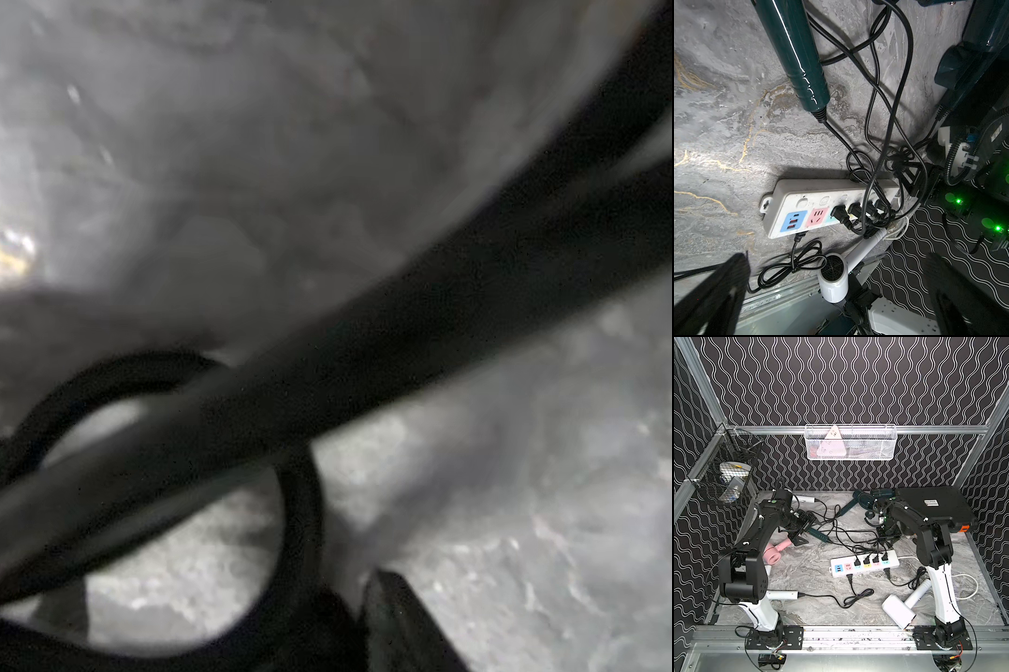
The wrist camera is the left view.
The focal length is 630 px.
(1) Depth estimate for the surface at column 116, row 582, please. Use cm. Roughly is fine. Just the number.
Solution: 10
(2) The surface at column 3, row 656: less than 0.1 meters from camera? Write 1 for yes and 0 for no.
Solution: 1
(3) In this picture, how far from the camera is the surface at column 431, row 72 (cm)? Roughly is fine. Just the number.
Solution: 6
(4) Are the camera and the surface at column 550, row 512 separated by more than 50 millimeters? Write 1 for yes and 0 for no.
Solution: 1
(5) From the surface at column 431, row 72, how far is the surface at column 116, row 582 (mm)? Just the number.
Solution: 87
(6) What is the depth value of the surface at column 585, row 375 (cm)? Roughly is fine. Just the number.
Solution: 9
